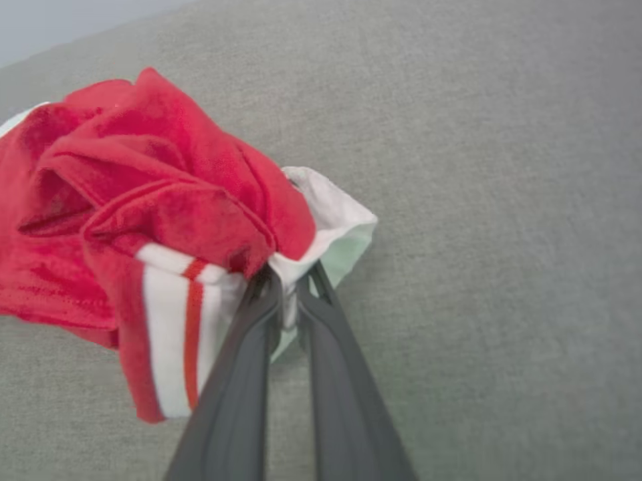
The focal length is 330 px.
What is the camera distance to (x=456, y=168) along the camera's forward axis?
18.3cm

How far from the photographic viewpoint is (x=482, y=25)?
0.756 feet

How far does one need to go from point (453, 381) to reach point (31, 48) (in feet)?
2.452

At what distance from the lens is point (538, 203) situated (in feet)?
0.561

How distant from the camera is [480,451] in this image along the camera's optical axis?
0.134 meters

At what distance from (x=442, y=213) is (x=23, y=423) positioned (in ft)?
0.828

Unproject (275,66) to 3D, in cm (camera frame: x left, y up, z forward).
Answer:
(3.3, 12.9, 23.4)

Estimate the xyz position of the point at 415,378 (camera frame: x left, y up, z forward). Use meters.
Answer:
(-0.040, -0.060, 0.146)

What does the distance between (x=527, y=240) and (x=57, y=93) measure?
0.380 m

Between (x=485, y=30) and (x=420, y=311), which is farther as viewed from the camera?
(x=485, y=30)

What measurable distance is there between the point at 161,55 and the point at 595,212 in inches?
12.79

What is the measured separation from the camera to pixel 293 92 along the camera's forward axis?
0.219m

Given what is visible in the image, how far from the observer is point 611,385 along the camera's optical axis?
13.5cm

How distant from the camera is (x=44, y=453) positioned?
5.89 inches

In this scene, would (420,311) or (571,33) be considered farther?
(571,33)

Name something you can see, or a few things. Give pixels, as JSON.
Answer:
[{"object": "garment", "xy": [113, 200]}]

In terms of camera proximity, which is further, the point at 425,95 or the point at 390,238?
the point at 425,95

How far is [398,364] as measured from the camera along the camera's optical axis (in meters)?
0.149
